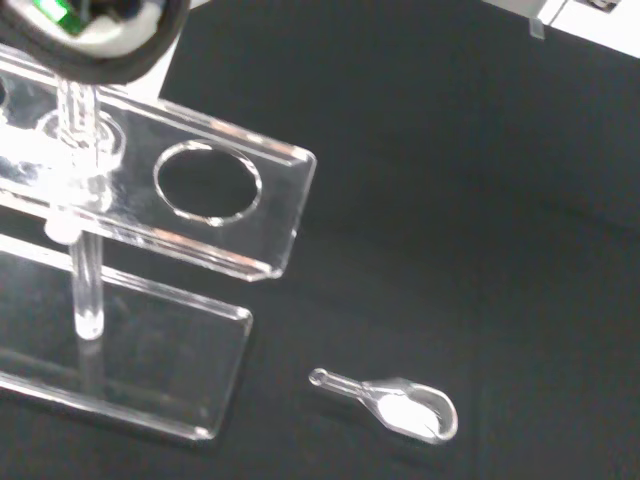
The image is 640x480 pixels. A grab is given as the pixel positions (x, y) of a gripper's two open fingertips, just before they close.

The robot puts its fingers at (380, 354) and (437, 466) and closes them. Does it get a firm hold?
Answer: Yes

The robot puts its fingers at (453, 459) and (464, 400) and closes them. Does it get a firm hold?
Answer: No

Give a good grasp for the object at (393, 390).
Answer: [[401, 434], [416, 377]]

